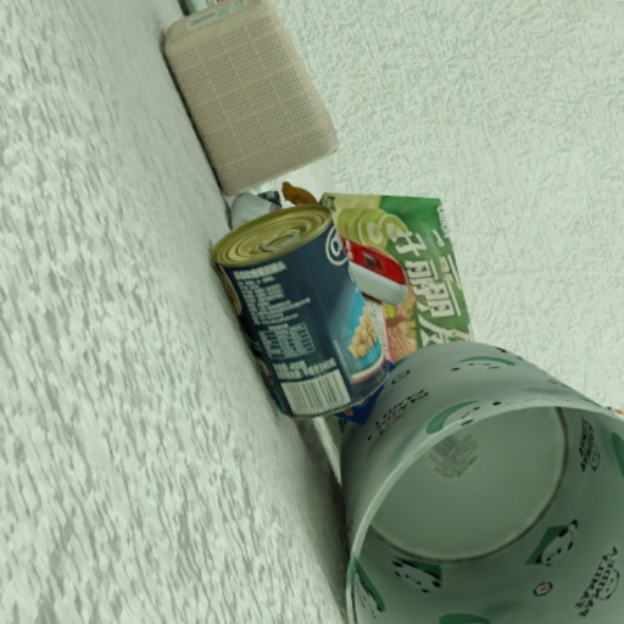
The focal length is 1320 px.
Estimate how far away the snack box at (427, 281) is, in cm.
112.9
